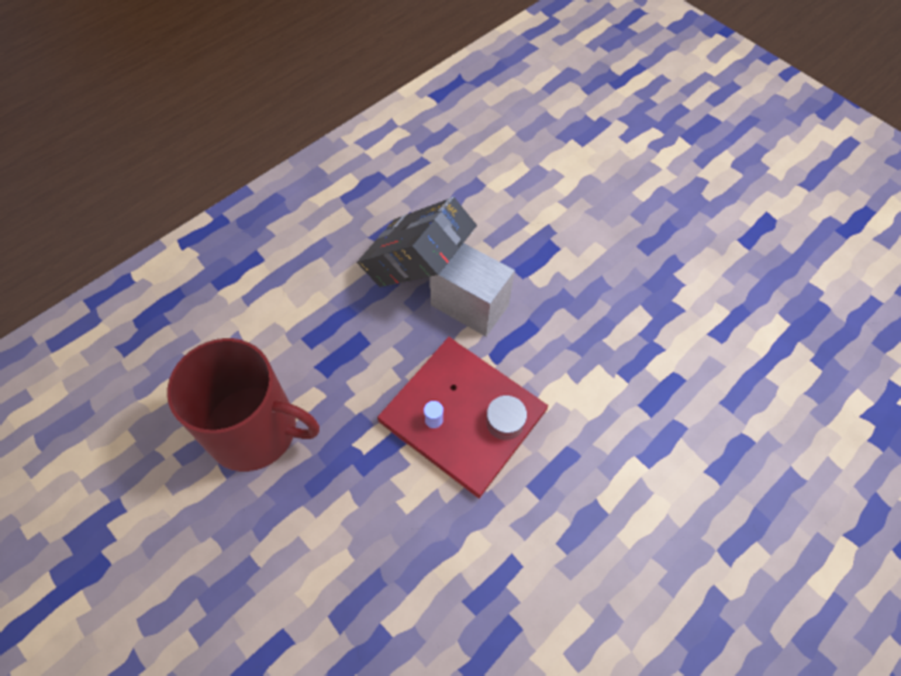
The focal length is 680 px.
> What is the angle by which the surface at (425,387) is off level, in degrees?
0
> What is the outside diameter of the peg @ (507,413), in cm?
3.7
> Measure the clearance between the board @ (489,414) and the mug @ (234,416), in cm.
6.2
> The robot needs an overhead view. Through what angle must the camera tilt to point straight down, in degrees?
28
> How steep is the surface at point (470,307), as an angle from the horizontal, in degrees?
90
